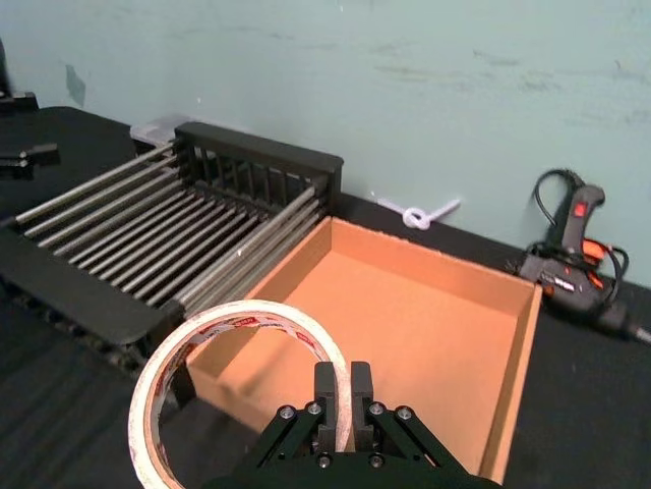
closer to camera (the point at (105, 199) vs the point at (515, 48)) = the point at (515, 48)
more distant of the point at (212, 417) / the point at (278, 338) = the point at (278, 338)
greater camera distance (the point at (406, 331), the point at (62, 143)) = the point at (62, 143)
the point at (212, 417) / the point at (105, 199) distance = 10.0in
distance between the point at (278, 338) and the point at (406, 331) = 4.2in
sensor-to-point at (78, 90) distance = 29.5in
